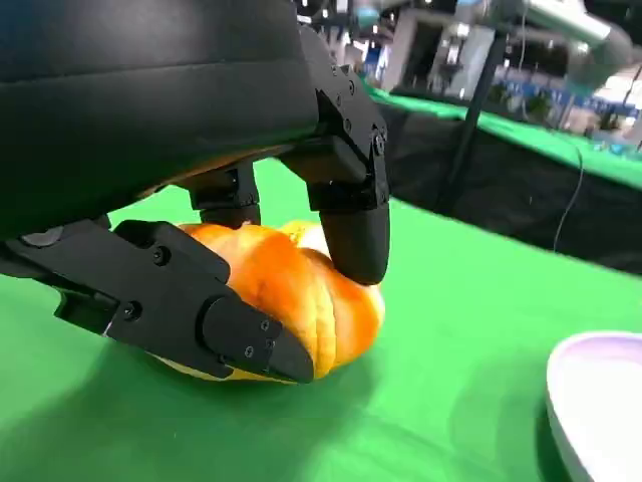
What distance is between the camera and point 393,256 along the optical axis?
1.069 ft

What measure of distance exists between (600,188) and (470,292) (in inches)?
24.89

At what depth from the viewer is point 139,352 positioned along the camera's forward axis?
0.165m

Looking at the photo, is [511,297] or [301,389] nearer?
[301,389]

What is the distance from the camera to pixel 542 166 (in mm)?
773

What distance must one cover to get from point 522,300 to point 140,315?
28.3 centimetres

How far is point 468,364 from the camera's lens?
205 mm

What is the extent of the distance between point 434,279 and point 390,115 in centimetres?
63.2

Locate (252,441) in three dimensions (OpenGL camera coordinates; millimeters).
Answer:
(-26, -69, -136)

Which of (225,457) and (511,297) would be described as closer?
(225,457)

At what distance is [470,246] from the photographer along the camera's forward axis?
39.5 centimetres

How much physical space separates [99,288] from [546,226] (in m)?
0.881

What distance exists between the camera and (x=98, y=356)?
0.158m

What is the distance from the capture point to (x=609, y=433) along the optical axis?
0.167m

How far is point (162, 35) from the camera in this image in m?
0.061

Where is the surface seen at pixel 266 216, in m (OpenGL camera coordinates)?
(-0.054, 0.023, -0.358)

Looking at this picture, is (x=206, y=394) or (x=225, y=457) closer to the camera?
(x=225, y=457)

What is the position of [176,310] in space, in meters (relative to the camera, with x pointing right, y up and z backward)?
(-0.034, -0.016, -0.089)

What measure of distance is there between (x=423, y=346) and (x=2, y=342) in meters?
0.190

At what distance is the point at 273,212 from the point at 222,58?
0.996ft

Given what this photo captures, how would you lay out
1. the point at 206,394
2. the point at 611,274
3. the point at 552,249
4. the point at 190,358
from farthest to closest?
1. the point at 552,249
2. the point at 611,274
3. the point at 206,394
4. the point at 190,358

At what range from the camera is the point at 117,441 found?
126 mm

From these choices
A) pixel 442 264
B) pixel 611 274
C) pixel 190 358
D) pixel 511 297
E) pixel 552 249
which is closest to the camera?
pixel 190 358
